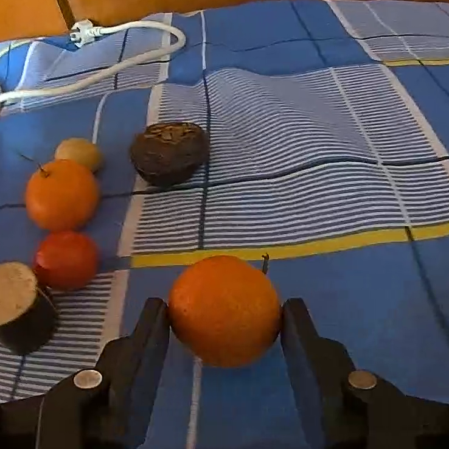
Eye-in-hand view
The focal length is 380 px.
### If tape were laid horizontally from the left edge of the picture, which would it reach using less tape, the dark round fruit seen at (169, 153) or the small yellowish fruit seen at (78, 149)?
A. the small yellowish fruit
B. the dark round fruit
A. the small yellowish fruit

### Considering only the dark round fruit seen at (169, 153) and the orange seen at (223, 306), is the dark round fruit seen at (169, 153) in the background or the foreground?
A. the background
B. the foreground
A. the background

### If the robot turns its camera a little to the right, does the small yellowish fruit seen at (78, 149) move toward the middle of the view?
A. yes
B. no
B. no

### Of left or right, which half of the picture lacks the small red fruit seen at (67, 257)?
A. left
B. right
B. right

### Should a gripper that must stay clear of the orange seen at (223, 306) avoid moving right from the small red fruit seen at (67, 257), as seen by the camera?
A. yes
B. no
A. yes

